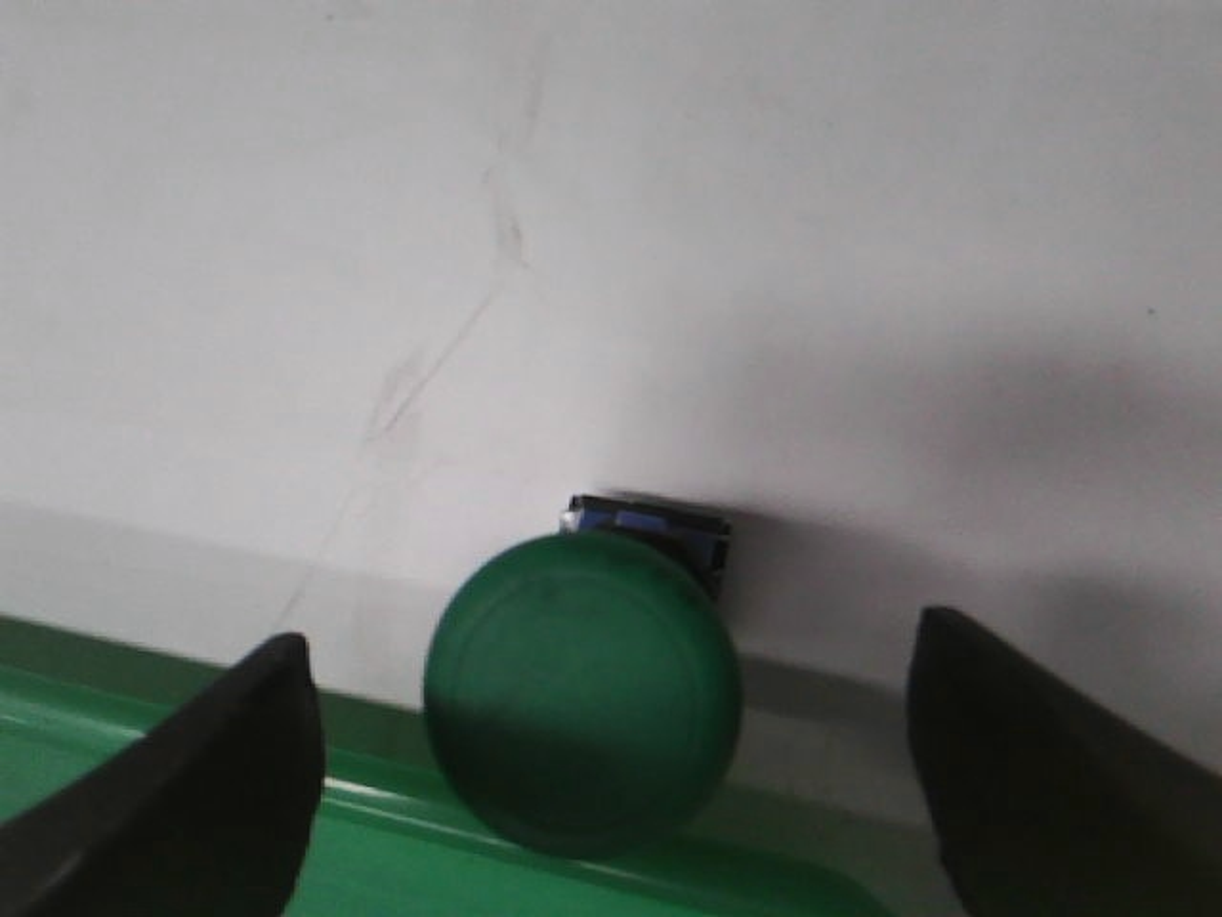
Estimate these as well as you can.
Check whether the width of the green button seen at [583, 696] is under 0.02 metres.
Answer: no
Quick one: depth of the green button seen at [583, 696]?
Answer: ~0.113 metres
